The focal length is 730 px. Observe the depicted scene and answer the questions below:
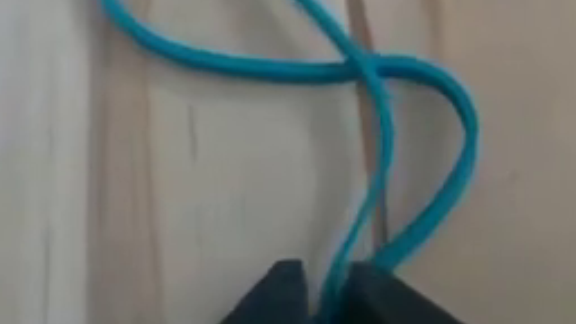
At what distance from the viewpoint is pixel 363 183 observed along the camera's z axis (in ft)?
0.341

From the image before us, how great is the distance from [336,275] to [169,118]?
0.033 m

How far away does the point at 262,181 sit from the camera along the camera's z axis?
10.4 centimetres

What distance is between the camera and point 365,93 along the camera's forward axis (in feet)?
0.355

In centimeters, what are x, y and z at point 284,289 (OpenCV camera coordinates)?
(0.0, 1.6, 9.4)

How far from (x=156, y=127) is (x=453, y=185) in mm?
43

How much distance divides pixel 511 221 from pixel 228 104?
43mm

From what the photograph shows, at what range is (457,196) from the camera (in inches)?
3.98

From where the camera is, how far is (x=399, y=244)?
0.100 metres

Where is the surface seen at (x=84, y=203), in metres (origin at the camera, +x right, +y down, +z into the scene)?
(-0.028, 0.006, 0.102)

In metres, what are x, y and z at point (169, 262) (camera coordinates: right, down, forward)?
(-0.016, 0.014, 0.100)

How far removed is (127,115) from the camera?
4.19 inches

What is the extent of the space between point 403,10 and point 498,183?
0.099 ft

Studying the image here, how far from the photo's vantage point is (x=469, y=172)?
0.336 ft

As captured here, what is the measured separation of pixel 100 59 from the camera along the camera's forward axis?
4.29 inches

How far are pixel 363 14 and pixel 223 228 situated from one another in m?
0.039

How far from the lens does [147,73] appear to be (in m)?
0.109
